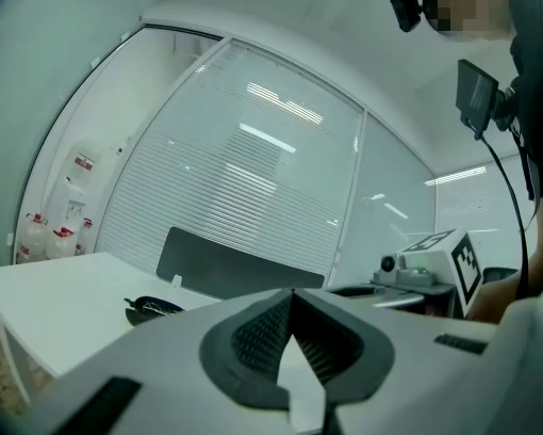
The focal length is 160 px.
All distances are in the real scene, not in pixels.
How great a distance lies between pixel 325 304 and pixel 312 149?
94.5 cm

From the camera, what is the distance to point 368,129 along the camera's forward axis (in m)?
1.04

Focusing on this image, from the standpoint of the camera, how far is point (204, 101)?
2.467 feet

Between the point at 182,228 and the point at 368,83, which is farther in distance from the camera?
the point at 368,83

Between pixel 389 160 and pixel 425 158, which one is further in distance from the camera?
pixel 425 158

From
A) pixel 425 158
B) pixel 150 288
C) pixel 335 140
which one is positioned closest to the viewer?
pixel 150 288

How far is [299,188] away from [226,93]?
27.85 inches

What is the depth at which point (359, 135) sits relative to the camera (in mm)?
1000

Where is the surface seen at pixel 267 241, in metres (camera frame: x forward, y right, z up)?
(0.765, -0.019, -0.115)

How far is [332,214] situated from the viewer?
0.87 m

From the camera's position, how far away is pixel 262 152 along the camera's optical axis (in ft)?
2.64

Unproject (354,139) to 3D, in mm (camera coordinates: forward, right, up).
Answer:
(982, 580, 561)

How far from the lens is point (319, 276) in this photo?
2.588 feet

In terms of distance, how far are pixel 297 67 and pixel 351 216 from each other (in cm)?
117.3

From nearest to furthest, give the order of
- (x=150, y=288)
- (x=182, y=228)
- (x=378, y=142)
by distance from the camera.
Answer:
1. (x=150, y=288)
2. (x=182, y=228)
3. (x=378, y=142)

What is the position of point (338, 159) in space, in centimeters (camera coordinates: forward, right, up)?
(92.2, 41.5, 36.8)

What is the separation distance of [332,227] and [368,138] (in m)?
0.80

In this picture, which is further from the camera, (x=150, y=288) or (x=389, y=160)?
(x=389, y=160)

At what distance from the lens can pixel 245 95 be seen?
2.674 ft

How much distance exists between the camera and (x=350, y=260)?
2.877ft

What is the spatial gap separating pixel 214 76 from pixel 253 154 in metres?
0.60

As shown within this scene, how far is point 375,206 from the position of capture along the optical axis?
96.7cm

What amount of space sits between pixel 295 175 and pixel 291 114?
40.5 centimetres
